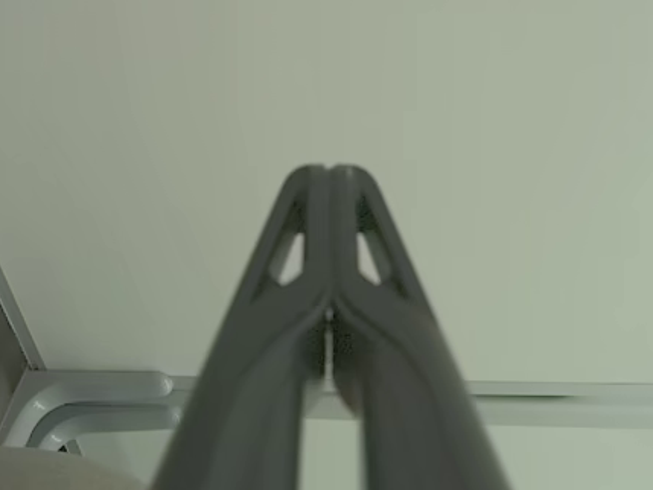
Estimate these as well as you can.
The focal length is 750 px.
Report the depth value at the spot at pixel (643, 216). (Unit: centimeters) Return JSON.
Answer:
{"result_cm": 70.9}
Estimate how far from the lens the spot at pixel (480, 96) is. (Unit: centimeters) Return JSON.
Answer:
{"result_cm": 63.3}
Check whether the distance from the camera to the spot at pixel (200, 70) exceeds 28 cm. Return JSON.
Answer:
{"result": true}
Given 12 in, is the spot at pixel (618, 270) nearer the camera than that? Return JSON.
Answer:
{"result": false}
